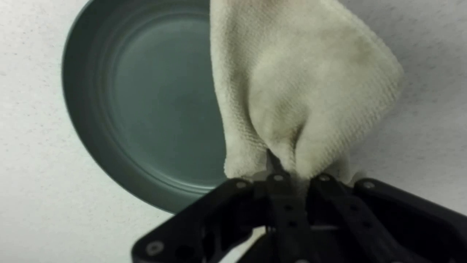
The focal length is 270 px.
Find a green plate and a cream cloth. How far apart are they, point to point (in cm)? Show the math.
Green plate: pixel (164, 91), depth ≈ 27.9 cm
Cream cloth: pixel (310, 73), depth ≈ 15.1 cm
Offset across the image ≈ 11.6 cm
Depth offset = 27.9 - 15.1 = 12.8 cm
Straight-line distance = √(offset across the image² + depth offset²) = √(11.6² + 12.8²) = 17.3 cm
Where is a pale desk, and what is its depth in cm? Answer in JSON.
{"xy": [32, 208], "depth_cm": 42.3}
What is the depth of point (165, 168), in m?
0.323
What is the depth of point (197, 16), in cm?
23.8
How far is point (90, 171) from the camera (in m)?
0.360
